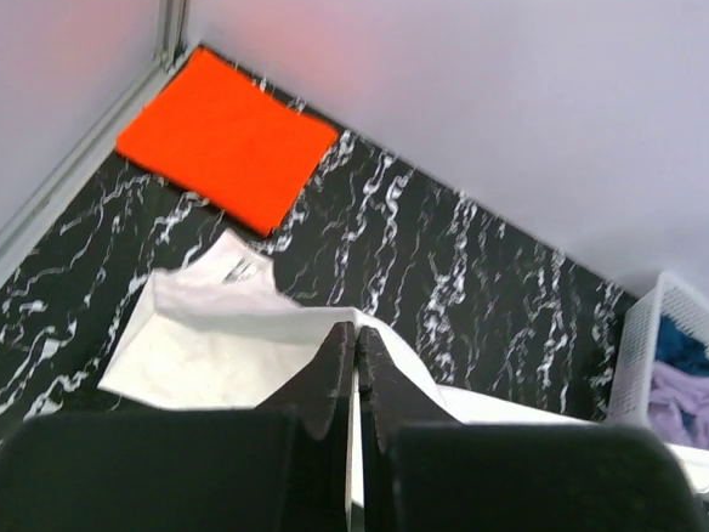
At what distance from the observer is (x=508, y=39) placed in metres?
0.60

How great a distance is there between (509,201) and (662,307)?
37.4cm

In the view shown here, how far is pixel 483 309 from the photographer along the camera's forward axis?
2.476 feet

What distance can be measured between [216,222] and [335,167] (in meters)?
0.22

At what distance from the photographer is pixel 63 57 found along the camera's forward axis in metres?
0.50

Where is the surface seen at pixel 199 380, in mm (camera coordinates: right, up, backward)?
(-174, -129, -532)

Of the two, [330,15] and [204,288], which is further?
[330,15]

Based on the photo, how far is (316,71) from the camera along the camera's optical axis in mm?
727

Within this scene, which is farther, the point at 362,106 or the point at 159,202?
the point at 362,106

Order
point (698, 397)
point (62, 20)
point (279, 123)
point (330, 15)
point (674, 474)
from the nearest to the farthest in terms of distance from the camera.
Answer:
point (674, 474), point (62, 20), point (330, 15), point (279, 123), point (698, 397)

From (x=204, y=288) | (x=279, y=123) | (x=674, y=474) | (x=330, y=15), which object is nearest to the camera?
(x=674, y=474)

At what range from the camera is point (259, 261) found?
62.7 cm

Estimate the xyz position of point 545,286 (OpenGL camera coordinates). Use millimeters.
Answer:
(342, -36, -837)

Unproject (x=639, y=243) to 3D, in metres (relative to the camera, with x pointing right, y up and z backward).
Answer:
(0.501, 0.040, -0.817)

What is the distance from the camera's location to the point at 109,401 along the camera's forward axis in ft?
1.61

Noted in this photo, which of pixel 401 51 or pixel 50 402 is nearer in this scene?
pixel 50 402

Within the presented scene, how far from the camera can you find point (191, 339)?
0.55 meters

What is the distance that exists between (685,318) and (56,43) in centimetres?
106.5

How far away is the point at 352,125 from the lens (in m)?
0.80

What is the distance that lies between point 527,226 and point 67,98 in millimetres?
730

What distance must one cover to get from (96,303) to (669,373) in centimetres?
84.6

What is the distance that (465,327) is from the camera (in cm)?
72.4

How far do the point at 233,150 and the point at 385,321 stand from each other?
0.32m
